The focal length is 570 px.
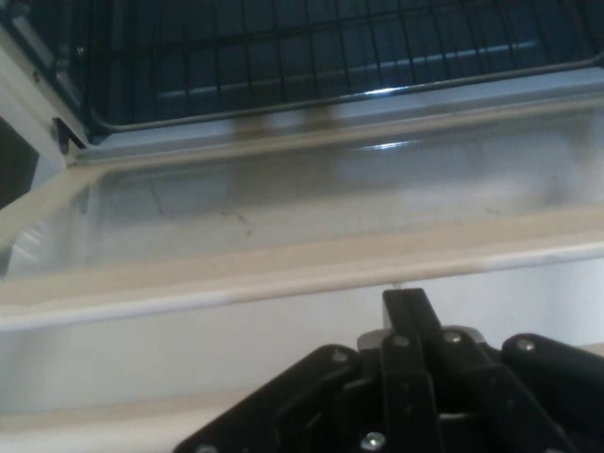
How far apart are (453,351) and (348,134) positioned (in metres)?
0.306

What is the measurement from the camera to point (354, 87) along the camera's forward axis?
43.5 cm

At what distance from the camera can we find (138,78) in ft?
1.463

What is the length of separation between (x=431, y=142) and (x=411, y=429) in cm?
35.7

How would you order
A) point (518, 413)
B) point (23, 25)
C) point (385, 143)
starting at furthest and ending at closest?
point (385, 143) → point (23, 25) → point (518, 413)

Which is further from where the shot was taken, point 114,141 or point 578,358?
point 114,141

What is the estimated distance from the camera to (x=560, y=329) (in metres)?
0.372

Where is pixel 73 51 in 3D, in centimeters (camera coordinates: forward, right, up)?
(39.8, -15.8, 12.1)

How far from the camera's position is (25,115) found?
13.88 inches

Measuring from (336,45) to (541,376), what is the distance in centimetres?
36.6

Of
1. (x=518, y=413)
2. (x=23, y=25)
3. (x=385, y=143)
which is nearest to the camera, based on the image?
(x=518, y=413)

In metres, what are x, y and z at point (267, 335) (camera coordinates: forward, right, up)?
(0.403, -0.025, -0.078)

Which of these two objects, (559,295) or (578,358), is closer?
(578,358)

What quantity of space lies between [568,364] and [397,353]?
37 mm

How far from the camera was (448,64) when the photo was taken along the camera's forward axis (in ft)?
1.423

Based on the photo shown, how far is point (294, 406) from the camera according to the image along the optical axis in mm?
114

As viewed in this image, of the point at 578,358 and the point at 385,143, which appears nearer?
the point at 578,358

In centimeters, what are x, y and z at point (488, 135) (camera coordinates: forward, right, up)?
(43.1, 13.9, 6.8)

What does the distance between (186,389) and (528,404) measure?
0.329m

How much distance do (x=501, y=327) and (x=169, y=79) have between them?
1.005 ft

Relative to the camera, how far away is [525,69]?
1.371ft

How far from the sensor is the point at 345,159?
432 mm

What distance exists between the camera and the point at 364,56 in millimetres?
444
